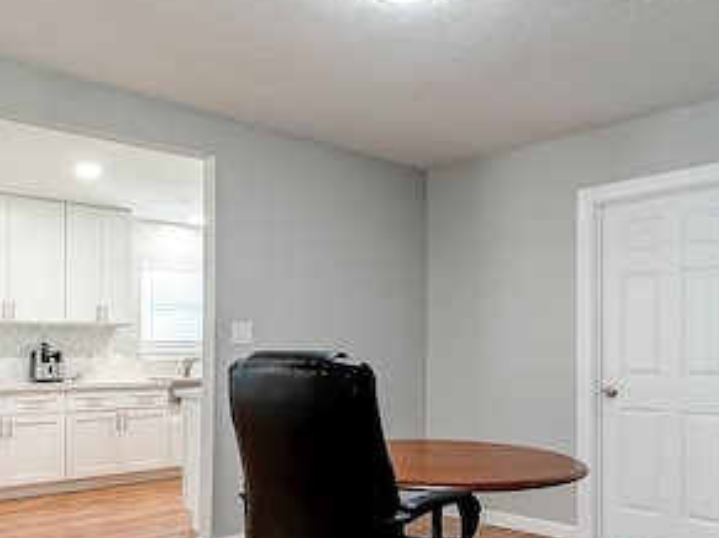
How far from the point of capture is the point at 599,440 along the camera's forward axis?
404 centimetres

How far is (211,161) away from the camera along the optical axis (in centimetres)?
400

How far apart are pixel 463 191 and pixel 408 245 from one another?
0.52 metres

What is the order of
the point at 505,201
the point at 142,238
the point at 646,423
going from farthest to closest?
the point at 142,238
the point at 505,201
the point at 646,423

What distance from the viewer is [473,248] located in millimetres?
4835

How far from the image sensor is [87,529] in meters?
4.28

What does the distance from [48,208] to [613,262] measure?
4368 mm

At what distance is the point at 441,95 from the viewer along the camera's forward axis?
3.67 meters

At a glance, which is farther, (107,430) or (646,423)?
(107,430)

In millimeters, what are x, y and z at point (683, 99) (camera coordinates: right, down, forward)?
(1649, -838, 3722)

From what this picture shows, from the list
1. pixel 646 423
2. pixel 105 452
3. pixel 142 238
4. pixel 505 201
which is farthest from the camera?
pixel 142 238

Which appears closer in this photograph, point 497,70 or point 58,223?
point 497,70

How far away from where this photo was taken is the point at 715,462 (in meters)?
3.58

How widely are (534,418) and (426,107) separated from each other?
1982mm

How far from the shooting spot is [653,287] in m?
3.92

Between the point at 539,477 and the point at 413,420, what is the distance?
103 inches

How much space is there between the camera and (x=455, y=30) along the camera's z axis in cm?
294

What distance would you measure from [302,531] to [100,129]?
2.47 m

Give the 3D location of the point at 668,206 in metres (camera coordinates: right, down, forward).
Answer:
(1.68, -0.32, 3.90)

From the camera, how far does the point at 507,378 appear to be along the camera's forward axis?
4492mm

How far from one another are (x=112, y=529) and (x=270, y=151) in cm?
256

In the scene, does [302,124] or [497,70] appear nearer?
[497,70]

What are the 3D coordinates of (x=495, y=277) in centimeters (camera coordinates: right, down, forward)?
(90, 8, 466)
